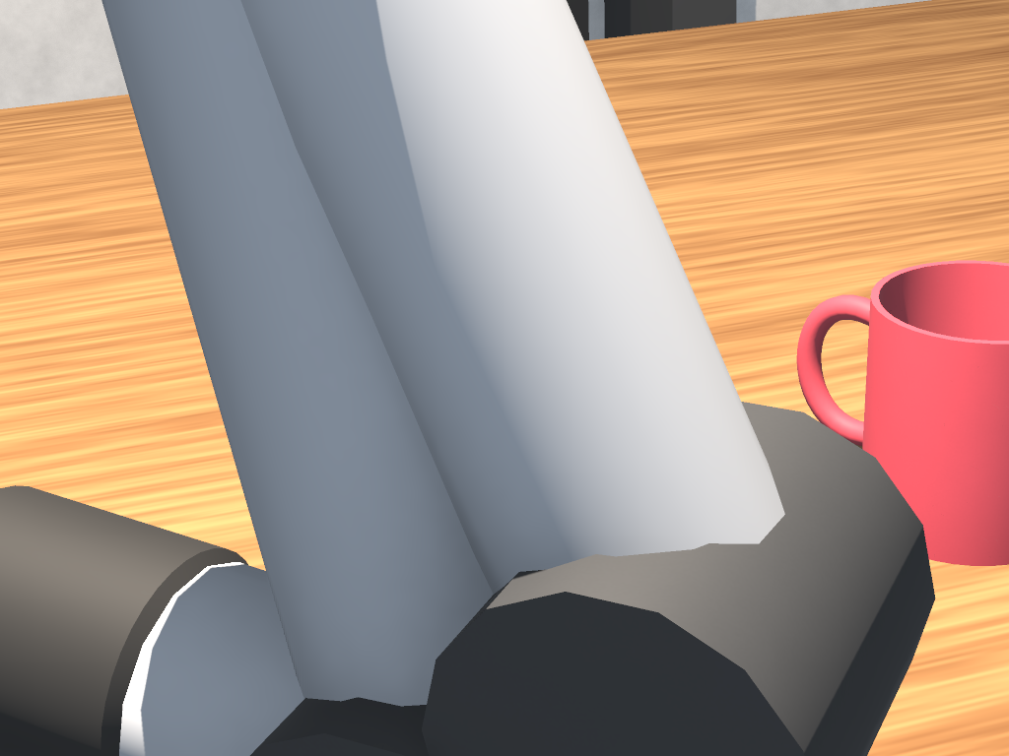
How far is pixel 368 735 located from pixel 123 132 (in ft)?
3.143

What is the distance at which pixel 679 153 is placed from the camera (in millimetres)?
1155

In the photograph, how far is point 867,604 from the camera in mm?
337

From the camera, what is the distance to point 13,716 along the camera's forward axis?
1.310 ft

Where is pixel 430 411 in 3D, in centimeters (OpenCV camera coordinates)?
(-1.3, 0.6, 32.5)

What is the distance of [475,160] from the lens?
304 millimetres

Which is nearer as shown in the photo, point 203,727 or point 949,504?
point 203,727

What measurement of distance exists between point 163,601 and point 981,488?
372mm

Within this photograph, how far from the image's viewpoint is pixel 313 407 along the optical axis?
33.1 cm

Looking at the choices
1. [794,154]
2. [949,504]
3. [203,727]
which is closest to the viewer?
[203,727]

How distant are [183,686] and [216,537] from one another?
0.342 m

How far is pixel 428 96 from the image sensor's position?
0.988 feet

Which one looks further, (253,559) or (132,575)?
(253,559)

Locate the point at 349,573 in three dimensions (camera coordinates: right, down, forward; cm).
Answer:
(-2.9, 3.7, 34.3)

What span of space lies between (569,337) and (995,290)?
0.448 m

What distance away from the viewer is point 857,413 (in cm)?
80.5

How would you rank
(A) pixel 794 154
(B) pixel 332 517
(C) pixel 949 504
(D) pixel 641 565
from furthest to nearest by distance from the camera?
(A) pixel 794 154
(C) pixel 949 504
(B) pixel 332 517
(D) pixel 641 565

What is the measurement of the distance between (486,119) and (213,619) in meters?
0.143

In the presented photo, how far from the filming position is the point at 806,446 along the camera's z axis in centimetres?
36.0

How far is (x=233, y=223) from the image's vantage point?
1.058ft

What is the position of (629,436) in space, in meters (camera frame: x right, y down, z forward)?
(0.022, 0.010, 0.316)

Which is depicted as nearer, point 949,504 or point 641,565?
point 641,565

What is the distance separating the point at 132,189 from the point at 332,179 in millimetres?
843
